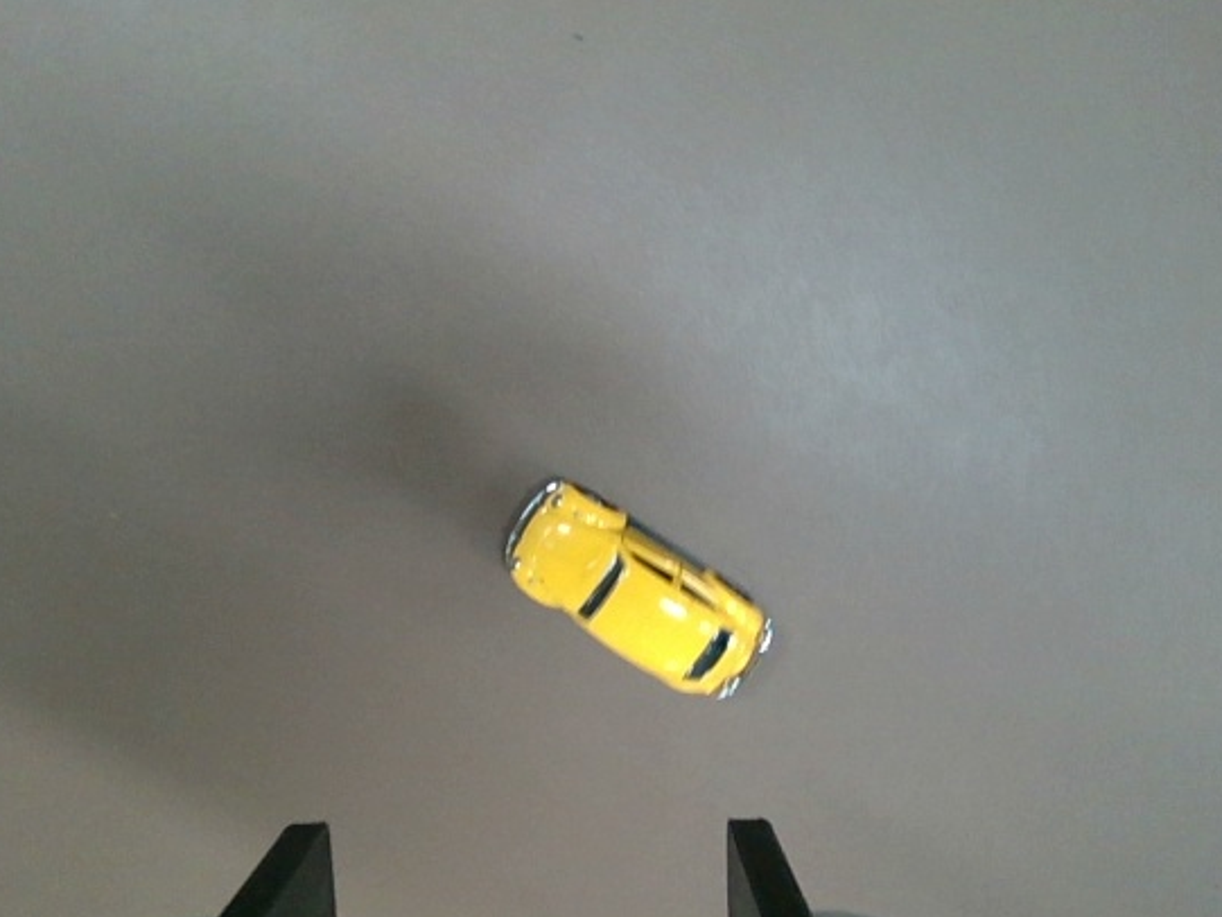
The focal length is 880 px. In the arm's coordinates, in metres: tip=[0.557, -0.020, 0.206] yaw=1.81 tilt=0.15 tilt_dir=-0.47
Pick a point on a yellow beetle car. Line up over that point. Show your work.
Yellow beetle car: at (579, 554)
Spot straight below the gripper: (600, 582)
Gap right in the image: about -0.009 m
Gap up in the image: about 0.009 m
Image right, in the arm's axes = (cos(yaw), sin(yaw)) = (cos(1.81), sin(1.81)) = (-0.237, 0.972)
Image up, in the arm's axes = (-sin(yaw), cos(yaw)) = (-0.972, -0.237)
Move = gap right * image right + gap up * image up = -0.009 * (-0.237, 0.972) + 0.009 * (-0.972, -0.237) = (-0.007, -0.011) m
New position = tip + move = (0.557, -0.020) + (-0.007, -0.011) = (0.550, -0.031) m
Length of the move = sqrt((-0.007)^2 + (-0.011)^2) = 0.013 m
Lined up before moving (within 0.02 m)? 0.013 < 0.02, so yes
